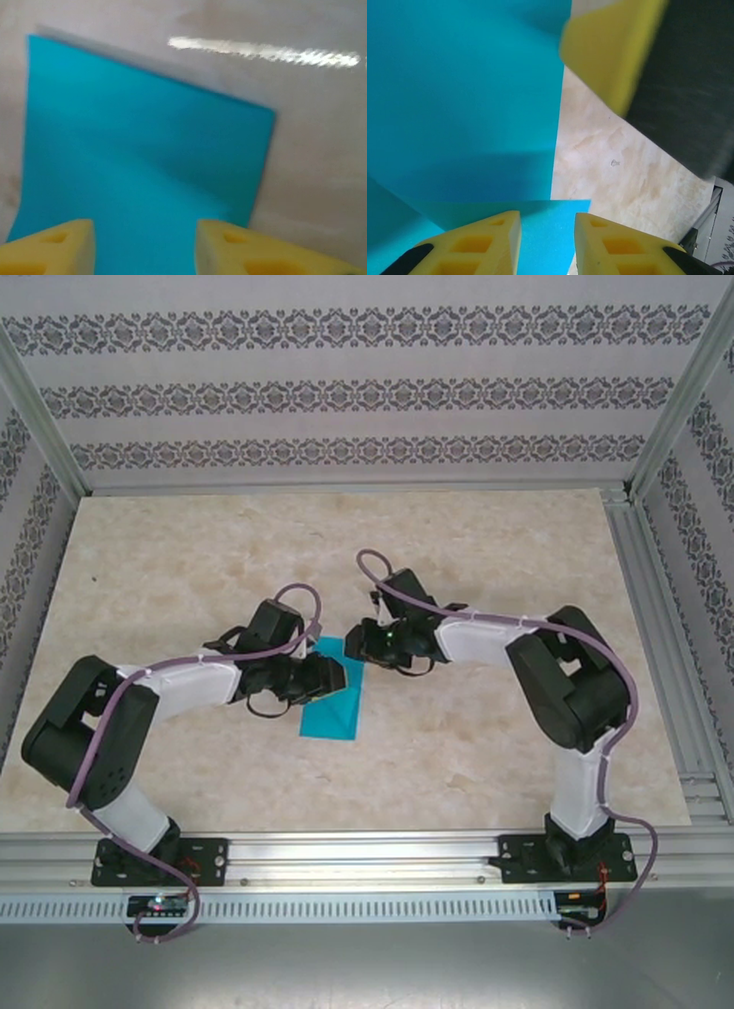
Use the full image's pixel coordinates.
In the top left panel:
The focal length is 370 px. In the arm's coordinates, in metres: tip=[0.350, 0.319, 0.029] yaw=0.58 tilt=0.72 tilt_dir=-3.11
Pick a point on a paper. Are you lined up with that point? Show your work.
Paper: pixel (144, 140)
Where the gripper would land if lowered vertically: (182, 213)
Offset right in the image ≈ -0.013 m
Offset up in the image ≈ 0.020 m
Image right, in the arm's axes = (cos(yaw), sin(yaw)) = (cos(0.58), sin(0.58)) = (0.836, 0.548)
Image up, in the arm's axes = (-sin(yaw), cos(yaw)) = (-0.548, 0.836)
Move = offset right × image right + offset up × image up = -0.013 × (0.836, 0.548) + 0.020 × (-0.548, 0.836) = (-0.022, 0.010) m
New position = tip + move = (0.350, 0.319) + (-0.022, 0.010) = (0.328, 0.329) m
Distance to move = √((-0.022)² + 0.010²) = 0.024 m
Lined up (within 0.02 m)? 0.024 ≥ 0.02, so no
